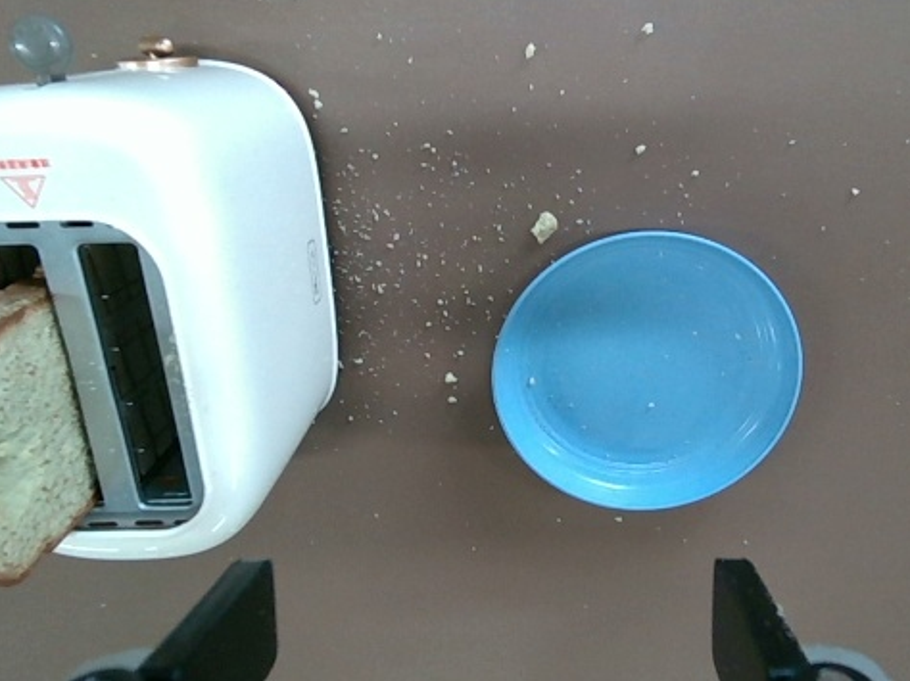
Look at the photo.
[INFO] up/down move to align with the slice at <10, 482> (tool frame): down by 1.0 in
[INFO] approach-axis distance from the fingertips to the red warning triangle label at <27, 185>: 5.2 in
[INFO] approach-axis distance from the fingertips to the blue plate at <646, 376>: 12.9 in
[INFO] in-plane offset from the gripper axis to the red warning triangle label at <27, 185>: left by 7.6 in / up by 3.7 in
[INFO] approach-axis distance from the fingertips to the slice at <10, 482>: 5.1 in
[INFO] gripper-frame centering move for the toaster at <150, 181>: left by 5.7 in / up by 3.7 in
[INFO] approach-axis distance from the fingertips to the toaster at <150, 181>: 5.4 in
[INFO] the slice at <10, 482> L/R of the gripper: left
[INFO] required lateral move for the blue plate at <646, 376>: right
